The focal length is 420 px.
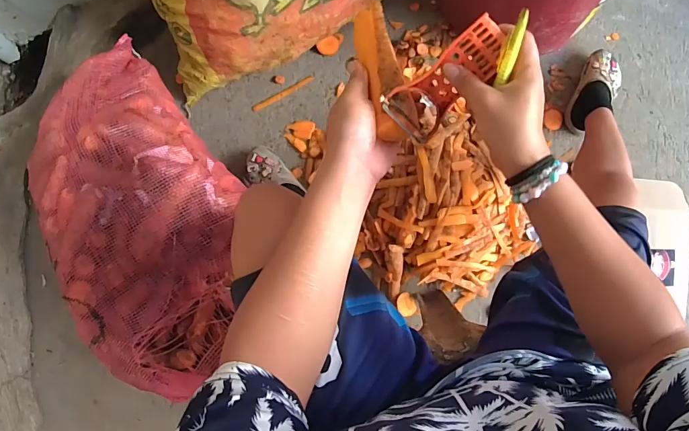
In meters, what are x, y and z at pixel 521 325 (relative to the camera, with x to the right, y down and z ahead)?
(0.202, 0.129, 0.434)

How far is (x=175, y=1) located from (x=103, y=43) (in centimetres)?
50.7

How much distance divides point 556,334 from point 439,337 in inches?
7.22

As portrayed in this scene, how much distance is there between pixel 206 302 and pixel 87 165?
31.3 centimetres

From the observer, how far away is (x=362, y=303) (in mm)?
400

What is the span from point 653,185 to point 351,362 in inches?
28.79

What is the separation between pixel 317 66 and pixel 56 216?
0.625 m

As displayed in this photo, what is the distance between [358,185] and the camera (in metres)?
0.350

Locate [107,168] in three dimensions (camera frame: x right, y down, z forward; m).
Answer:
(-0.410, -0.078, 0.623)

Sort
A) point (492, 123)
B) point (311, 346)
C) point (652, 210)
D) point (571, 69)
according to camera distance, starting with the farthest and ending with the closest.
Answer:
point (571, 69) → point (652, 210) → point (311, 346) → point (492, 123)

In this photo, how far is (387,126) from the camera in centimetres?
35.5

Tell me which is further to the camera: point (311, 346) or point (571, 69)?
point (571, 69)

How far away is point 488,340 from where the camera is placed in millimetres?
462

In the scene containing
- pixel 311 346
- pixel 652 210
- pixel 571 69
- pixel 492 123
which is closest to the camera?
pixel 492 123

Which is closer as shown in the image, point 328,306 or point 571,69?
point 328,306

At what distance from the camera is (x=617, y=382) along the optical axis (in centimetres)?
26.9

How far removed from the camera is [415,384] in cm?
38.2

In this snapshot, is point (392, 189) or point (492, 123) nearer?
point (492, 123)

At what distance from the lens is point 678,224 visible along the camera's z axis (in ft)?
2.180

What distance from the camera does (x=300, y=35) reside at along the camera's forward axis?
75.7 cm

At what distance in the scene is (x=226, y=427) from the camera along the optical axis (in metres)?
0.235

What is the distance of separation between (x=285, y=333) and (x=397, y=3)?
0.813m

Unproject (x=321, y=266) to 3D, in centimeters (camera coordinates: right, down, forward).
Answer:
(-1.9, 4.1, 33.4)
